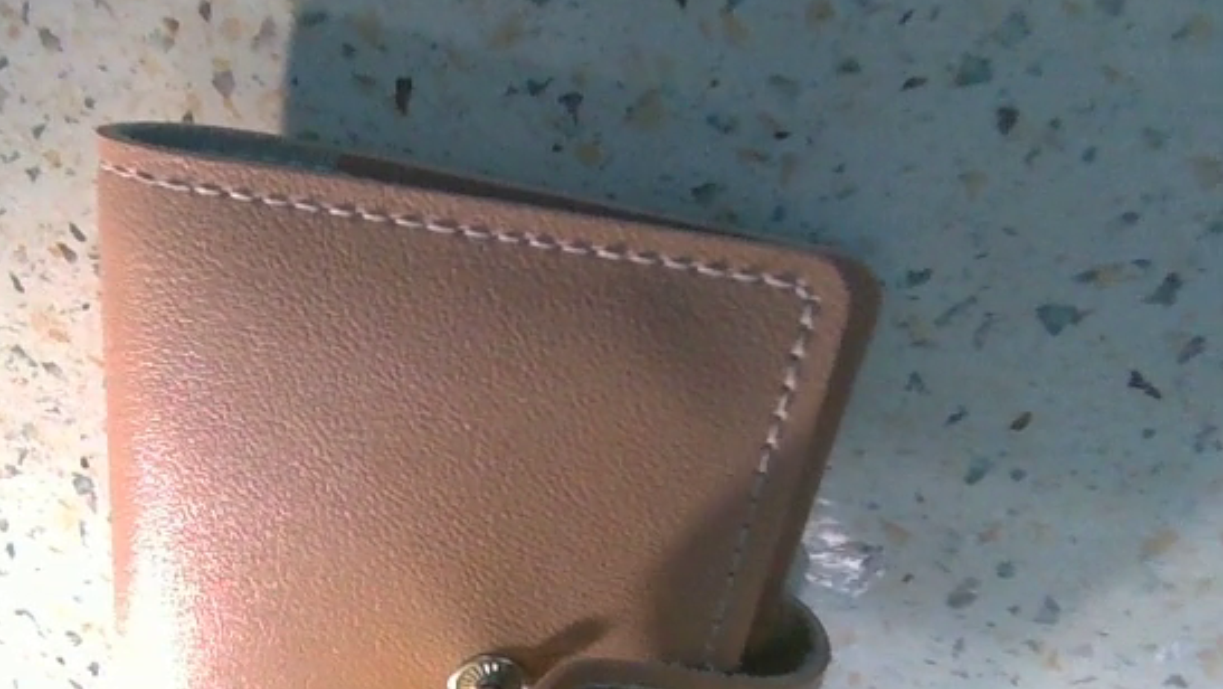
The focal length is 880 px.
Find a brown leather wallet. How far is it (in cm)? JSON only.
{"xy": [437, 421], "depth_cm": 8.5}
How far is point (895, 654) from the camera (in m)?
0.108
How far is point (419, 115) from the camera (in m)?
0.092
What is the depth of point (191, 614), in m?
0.098
